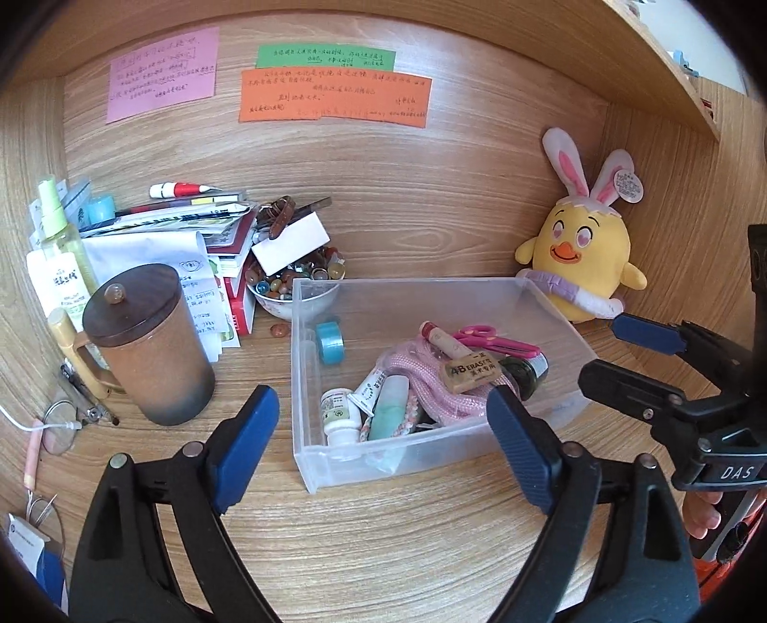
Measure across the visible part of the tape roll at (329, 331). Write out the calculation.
Physical size ≈ 3.8 cm
Edge pixels: (326, 322), (334, 363)
Size in the image = √((334 − 326)² + (363 − 322)²) = 42 px
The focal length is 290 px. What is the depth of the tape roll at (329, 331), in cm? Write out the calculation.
Distance from the camera = focal length × physical size ÷ size in the image = 290 × 3.8 ÷ 42 = 26.2 cm
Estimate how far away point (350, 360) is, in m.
0.28
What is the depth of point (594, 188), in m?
0.32
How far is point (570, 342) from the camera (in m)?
0.24
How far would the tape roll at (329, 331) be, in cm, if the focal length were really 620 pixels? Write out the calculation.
Distance from the camera = focal length × physical size ÷ size in the image = 620 × 3.8 ÷ 42 = 56.1 cm
